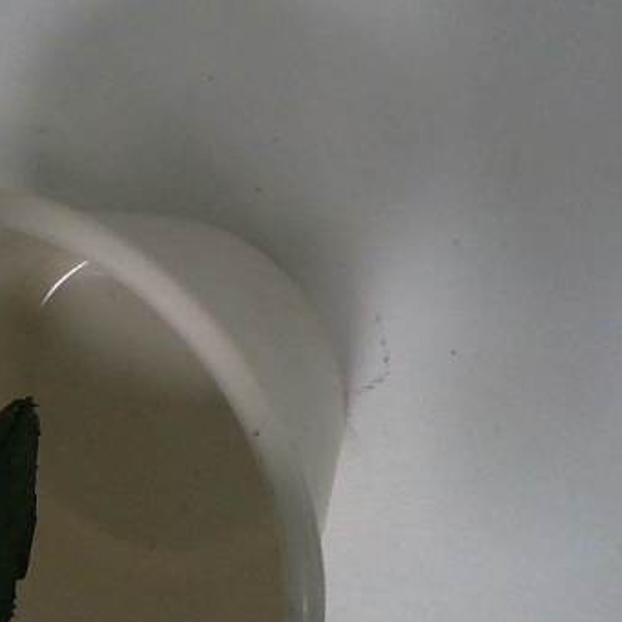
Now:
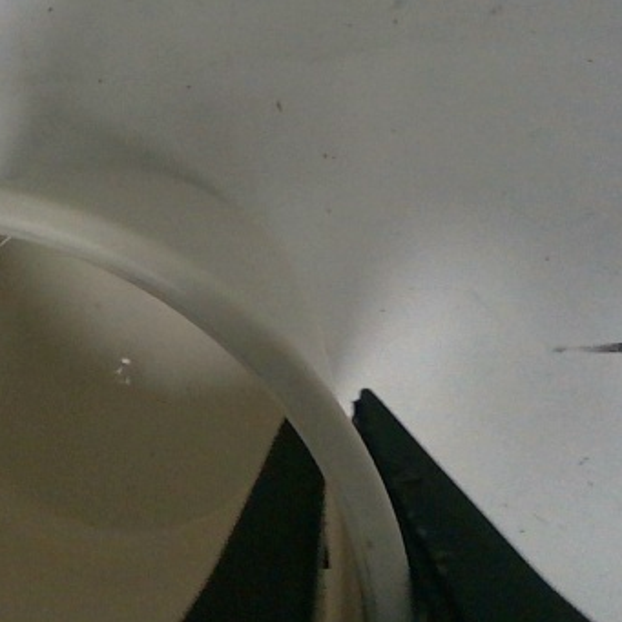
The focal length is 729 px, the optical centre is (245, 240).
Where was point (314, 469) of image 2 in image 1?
on the gripper
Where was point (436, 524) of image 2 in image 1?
on the gripper
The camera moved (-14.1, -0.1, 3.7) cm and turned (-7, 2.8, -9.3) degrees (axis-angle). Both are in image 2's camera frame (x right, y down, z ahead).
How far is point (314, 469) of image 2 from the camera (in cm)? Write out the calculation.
Same point in image 1: it moves with the camera, so can't triangulate
Estimated depth ≈ 8.1 cm
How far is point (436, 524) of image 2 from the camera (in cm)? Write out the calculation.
Same point in image 1: it moves with the camera, so can't triangulate
Estimated depth ≈ 7.1 cm
